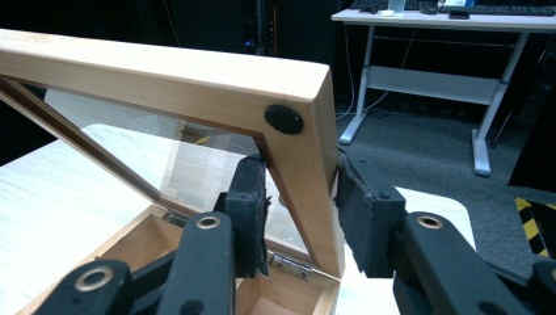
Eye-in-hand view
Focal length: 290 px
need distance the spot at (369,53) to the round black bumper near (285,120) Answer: 6.2 ft.
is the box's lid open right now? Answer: Yes, it's raised.
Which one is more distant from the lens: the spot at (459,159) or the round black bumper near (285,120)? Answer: The spot at (459,159).
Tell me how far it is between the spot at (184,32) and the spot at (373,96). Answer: 4.4 ft.
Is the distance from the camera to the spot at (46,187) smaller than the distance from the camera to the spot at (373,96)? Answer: Yes.
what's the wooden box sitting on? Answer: A white tabletop.
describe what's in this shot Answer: A black two-finger gripper is at the corner of the raised, wood-framed clear lid of a wooden box on a white table, with a desk on grey carpet in the background.
